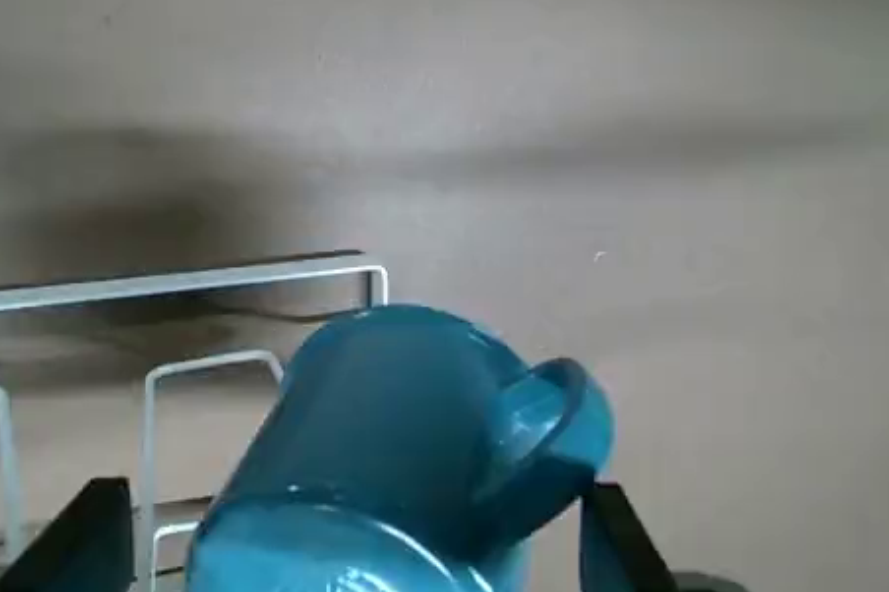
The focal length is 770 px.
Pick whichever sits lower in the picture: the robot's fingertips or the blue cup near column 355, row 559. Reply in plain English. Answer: In the picture, the blue cup near column 355, row 559 appears lower than the robot's fingertips.
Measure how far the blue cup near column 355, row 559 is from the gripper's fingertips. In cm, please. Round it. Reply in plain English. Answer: Straight-line range from the fingertips to the blue cup: 2 cm.
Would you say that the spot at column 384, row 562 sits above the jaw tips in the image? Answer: No.
